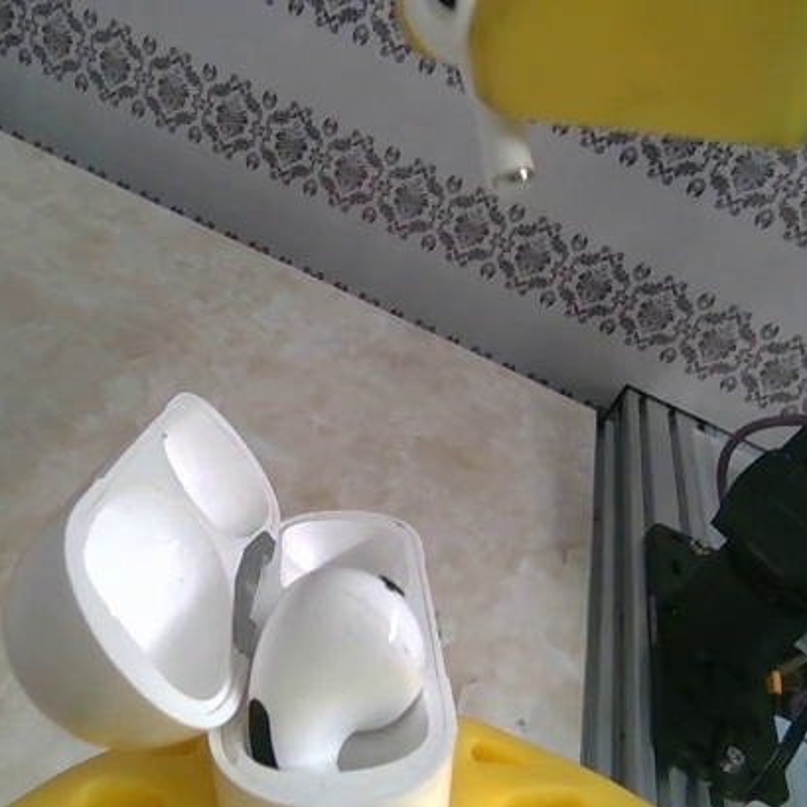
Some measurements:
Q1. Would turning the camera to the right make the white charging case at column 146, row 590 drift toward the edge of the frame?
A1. yes

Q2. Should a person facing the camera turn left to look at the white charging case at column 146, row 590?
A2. no

